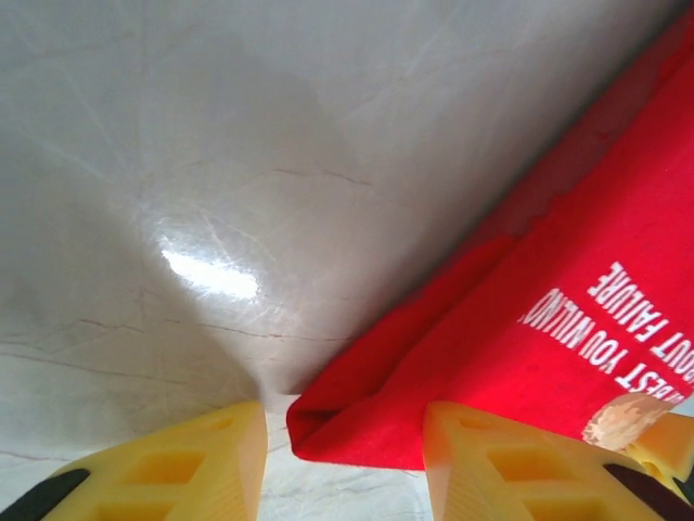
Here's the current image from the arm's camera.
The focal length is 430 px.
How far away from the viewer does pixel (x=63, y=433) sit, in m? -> Around 0.076 metres.
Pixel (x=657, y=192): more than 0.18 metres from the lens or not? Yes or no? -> No.
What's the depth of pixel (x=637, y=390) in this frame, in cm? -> Around 12.8 centimetres.
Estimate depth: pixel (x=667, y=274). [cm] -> Around 9.9 centimetres.
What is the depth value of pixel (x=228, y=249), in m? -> Around 0.065 metres.
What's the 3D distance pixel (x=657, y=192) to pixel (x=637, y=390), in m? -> Around 0.077 metres.
